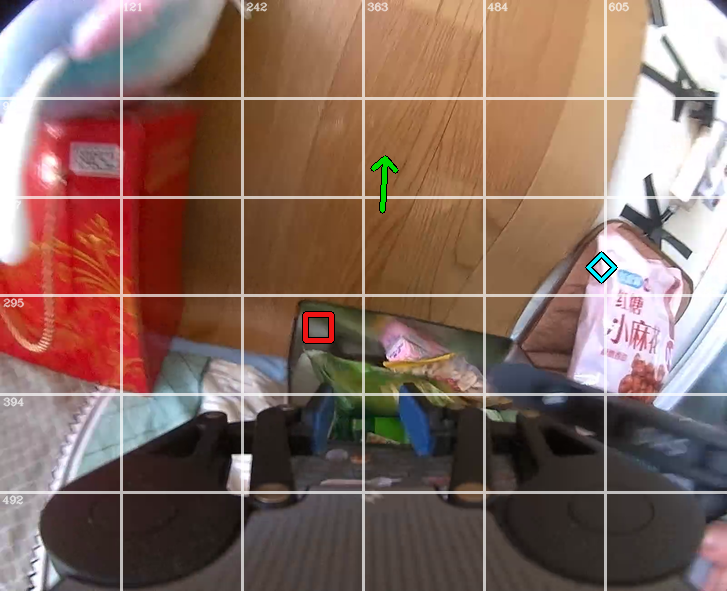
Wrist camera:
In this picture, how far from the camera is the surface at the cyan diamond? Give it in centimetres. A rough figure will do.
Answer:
29
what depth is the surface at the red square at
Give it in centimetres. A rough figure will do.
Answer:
23
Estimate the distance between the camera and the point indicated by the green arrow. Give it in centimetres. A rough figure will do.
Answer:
24
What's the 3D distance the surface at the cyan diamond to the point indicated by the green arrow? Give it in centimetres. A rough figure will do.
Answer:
24
